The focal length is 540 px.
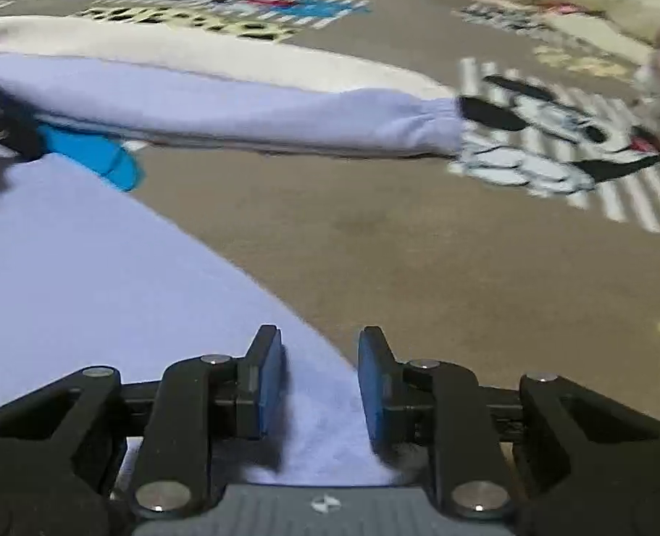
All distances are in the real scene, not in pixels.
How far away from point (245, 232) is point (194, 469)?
171 mm

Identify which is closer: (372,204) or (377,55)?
(372,204)

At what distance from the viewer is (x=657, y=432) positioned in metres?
0.068

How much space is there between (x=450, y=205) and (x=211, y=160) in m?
0.128

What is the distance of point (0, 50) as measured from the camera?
1.246 feet

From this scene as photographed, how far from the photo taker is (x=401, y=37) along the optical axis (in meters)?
0.580

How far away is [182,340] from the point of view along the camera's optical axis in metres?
0.154

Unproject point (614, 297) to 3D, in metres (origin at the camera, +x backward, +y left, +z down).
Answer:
(-0.218, -0.127, 0.016)

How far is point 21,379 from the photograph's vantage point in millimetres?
133

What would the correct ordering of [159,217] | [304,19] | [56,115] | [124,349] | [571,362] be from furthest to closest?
[304,19] → [56,115] → [159,217] → [571,362] → [124,349]

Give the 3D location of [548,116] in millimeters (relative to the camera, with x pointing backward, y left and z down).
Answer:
(-400, -178, -120)

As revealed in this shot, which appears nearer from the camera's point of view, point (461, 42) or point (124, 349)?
point (124, 349)

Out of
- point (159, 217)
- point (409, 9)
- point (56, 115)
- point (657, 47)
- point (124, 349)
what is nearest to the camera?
point (124, 349)

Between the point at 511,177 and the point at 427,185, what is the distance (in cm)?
6.0

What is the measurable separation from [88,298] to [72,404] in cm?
8.7

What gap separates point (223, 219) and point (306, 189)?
50 mm

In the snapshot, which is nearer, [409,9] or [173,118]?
[173,118]

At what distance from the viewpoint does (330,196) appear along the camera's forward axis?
26.1 cm

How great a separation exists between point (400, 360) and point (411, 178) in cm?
13.7

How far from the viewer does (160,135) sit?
28.6 cm

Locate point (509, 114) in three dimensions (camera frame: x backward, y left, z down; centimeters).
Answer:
(-39.1, -14.0, -11.7)

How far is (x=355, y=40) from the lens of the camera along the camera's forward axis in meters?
0.536

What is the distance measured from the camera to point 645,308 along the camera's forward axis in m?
0.211
